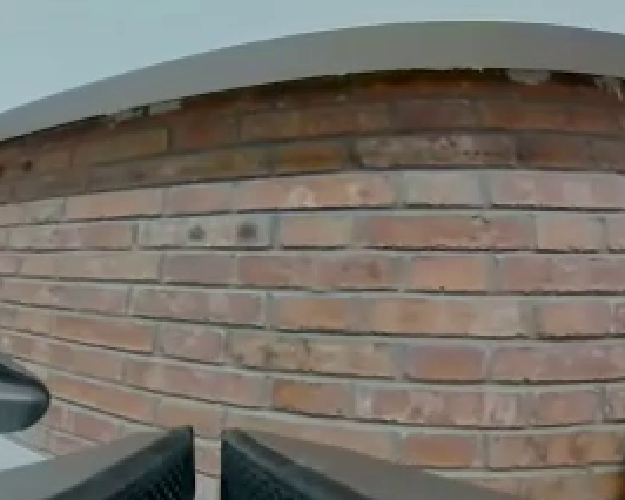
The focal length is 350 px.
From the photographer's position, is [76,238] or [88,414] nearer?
[88,414]

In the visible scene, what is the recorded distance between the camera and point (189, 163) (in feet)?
1.93

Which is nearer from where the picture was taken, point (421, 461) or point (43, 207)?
point (421, 461)

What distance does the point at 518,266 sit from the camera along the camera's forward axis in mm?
507

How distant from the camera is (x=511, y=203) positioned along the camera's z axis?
52.3 cm

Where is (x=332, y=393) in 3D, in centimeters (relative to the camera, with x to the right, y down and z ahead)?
(3.5, 20.3, 50.0)

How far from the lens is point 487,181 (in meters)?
0.53

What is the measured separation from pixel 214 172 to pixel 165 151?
115 millimetres

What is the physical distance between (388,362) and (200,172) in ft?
1.39

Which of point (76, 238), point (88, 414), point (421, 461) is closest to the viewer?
point (421, 461)

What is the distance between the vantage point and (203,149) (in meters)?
0.59

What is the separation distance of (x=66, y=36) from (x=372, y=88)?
560mm

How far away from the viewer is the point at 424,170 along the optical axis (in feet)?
1.78

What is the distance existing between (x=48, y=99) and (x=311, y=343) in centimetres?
62.8

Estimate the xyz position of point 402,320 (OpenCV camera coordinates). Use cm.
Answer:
(12.8, 9.7, 51.0)

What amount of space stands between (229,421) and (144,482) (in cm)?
49.0

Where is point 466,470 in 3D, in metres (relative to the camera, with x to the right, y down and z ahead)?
(0.232, 0.302, 0.465)

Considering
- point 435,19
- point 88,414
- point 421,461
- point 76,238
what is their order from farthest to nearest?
point 76,238
point 88,414
point 421,461
point 435,19

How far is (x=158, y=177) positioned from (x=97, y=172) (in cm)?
15.4

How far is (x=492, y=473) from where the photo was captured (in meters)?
0.46

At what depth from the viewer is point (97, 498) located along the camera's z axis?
0.176ft

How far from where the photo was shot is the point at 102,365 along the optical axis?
544mm

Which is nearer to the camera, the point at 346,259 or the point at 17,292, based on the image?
the point at 346,259
